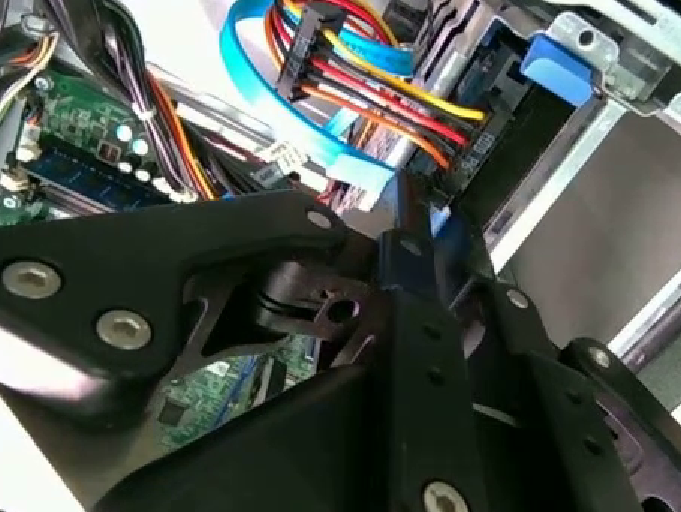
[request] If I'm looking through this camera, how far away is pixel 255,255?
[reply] About 0.096 m.
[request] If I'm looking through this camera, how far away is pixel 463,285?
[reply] About 0.126 m.
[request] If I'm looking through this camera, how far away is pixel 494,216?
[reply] About 0.161 m.
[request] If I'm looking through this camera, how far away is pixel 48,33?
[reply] About 0.255 m.
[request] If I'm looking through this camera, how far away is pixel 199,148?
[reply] About 0.253 m.
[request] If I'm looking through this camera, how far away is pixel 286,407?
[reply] About 0.078 m.
